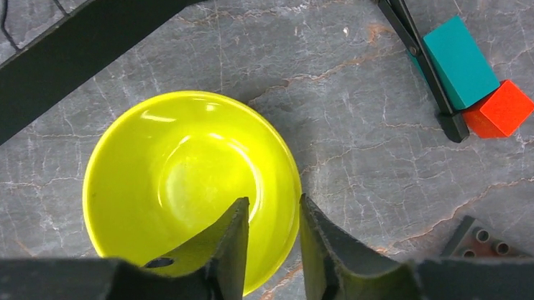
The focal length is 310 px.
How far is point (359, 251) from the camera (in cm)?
8.3
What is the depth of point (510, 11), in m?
0.205
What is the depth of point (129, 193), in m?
0.182
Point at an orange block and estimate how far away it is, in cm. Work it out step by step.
Position in the image: (502, 110)
Edge pixels: (484, 97), (515, 128)
Size in the image = √((515 - 484)² + (128 - 97)²) = 44 px
True size ≈ 2.6 cm
Depth = focal length · true size / size in the image = 310 · 2.6 / 44 = 18.3 cm
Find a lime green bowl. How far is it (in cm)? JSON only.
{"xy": [190, 153], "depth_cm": 19.7}
